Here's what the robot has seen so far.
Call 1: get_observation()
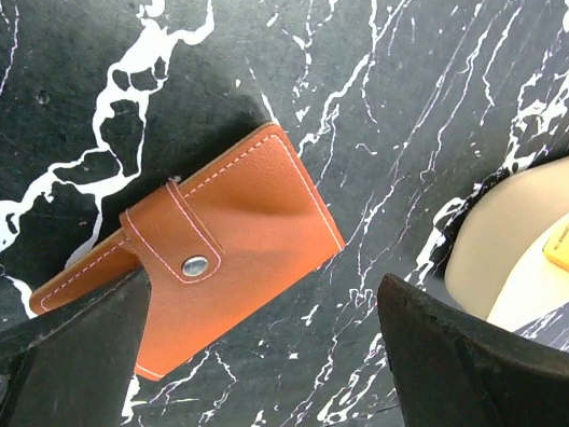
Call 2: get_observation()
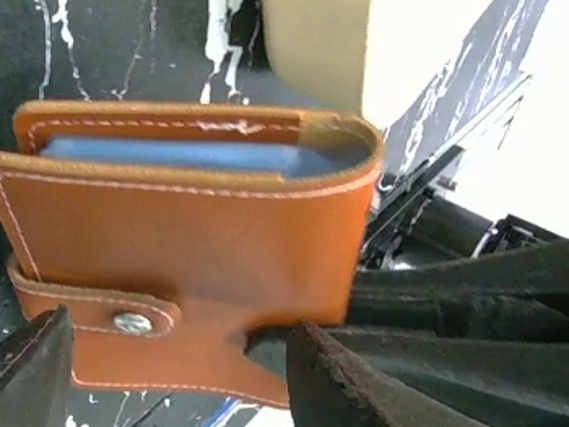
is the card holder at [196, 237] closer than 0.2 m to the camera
yes
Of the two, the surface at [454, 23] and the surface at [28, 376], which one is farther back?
surface at [454, 23]
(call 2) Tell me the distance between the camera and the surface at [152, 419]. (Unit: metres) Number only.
0.298
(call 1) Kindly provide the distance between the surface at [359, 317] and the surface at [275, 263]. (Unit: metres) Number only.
0.116
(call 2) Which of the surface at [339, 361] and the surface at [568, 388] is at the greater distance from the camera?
surface at [568, 388]
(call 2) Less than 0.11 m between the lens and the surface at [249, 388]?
no
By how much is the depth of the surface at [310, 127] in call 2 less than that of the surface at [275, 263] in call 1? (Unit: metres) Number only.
0.045
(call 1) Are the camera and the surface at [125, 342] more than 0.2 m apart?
no
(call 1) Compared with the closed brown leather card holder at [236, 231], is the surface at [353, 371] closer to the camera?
no
